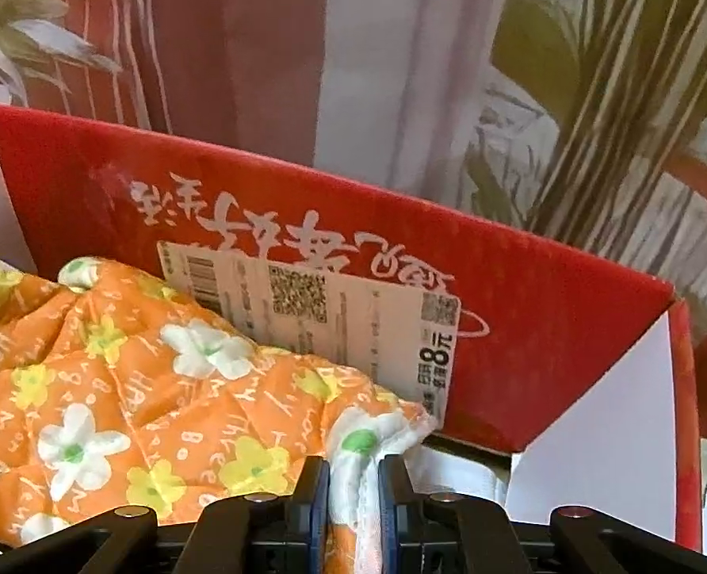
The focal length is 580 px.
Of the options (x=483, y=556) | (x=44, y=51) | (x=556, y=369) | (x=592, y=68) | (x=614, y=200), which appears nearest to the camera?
(x=483, y=556)

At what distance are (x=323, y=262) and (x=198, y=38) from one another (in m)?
0.20

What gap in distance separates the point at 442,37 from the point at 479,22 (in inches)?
0.88

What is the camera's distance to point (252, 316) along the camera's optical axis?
250 mm

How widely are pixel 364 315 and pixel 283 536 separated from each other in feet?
0.48

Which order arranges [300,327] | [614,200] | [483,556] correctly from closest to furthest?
[483,556] < [300,327] < [614,200]

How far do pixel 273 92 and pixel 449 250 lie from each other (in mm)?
204

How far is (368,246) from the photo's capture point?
210mm

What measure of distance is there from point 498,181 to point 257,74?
161 millimetres

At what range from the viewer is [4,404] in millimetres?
160

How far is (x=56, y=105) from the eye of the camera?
39.6 cm

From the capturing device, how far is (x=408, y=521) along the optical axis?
95mm

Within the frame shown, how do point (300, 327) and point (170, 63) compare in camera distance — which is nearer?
point (300, 327)

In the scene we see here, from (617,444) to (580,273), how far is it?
58 millimetres

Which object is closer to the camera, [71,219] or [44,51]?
[71,219]

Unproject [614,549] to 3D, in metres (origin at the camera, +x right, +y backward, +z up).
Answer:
(0.039, -0.076, -0.039)

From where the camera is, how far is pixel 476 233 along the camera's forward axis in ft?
0.63

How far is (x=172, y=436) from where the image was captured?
15.4cm

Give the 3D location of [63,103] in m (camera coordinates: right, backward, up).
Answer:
(-0.218, -0.395, 0.142)

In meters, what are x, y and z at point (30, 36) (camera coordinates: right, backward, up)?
(-0.234, -0.357, 0.187)

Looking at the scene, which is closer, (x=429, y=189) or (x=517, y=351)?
(x=517, y=351)

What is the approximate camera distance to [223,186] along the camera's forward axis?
21.4 centimetres

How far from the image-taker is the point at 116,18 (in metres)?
0.33
